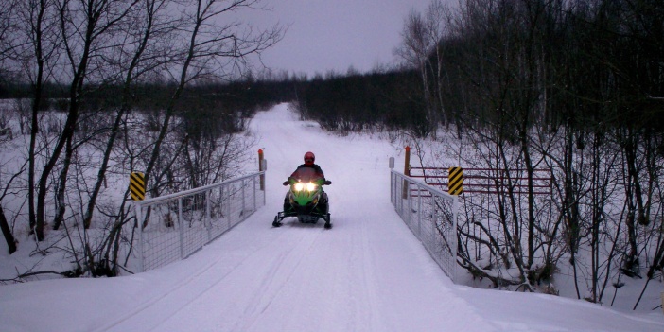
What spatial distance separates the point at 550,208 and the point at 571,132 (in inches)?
80.6

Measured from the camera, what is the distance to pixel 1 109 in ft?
50.2

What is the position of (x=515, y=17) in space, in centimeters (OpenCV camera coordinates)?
(382, -308, 881)

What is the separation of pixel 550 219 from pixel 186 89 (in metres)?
9.53

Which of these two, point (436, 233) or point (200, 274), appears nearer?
point (200, 274)

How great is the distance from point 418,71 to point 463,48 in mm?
22094

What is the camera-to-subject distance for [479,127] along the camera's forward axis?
397 inches

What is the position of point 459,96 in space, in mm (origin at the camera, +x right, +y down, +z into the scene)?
(5462, -2958, 18173)

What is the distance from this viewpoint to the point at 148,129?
438 inches

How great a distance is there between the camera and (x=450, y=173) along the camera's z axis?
6.60 metres

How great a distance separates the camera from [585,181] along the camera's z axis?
851cm

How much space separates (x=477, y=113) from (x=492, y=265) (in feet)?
11.7

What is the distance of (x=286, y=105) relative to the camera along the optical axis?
63233mm

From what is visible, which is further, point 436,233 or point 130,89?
point 130,89

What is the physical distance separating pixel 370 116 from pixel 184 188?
28972 mm

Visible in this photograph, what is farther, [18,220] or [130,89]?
[18,220]

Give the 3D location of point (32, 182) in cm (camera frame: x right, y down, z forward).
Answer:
(-811, 44, 1145)

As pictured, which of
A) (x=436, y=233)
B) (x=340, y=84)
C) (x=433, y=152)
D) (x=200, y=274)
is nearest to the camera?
(x=200, y=274)

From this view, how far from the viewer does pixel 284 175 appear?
77.4 feet

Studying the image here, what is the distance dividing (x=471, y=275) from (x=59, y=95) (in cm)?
1151

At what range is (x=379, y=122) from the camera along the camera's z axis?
131ft

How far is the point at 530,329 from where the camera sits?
3.78 meters

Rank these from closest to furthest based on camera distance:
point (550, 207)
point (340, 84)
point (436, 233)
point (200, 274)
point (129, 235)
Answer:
point (200, 274) < point (436, 233) < point (550, 207) < point (129, 235) < point (340, 84)
